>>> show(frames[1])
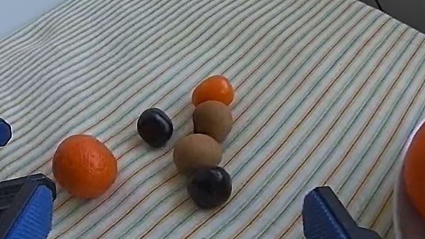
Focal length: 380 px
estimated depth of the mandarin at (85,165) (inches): 8
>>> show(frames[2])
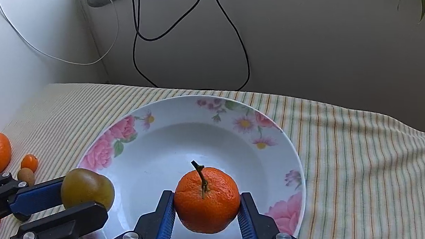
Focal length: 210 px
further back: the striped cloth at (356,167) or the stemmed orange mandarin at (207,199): striped cloth
